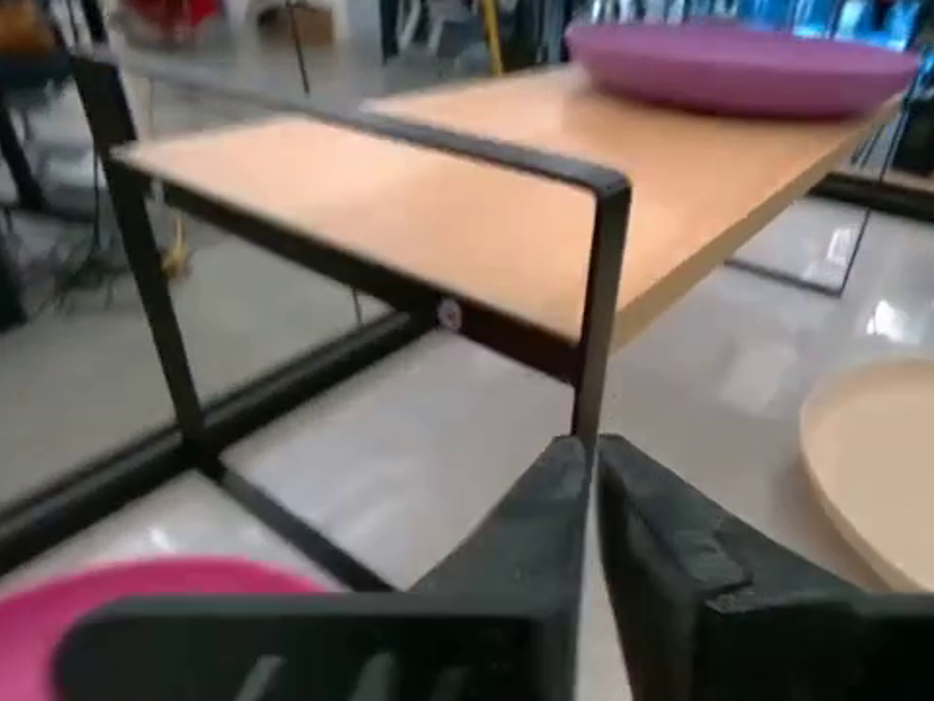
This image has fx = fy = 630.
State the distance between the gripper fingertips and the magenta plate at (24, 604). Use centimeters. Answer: The fingertips are 23.4 centimeters from the magenta plate at (24, 604).
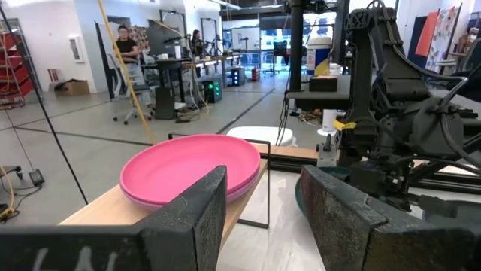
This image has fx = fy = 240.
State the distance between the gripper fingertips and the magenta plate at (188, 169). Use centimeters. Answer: The fingertips are 29.8 centimeters from the magenta plate at (188, 169).
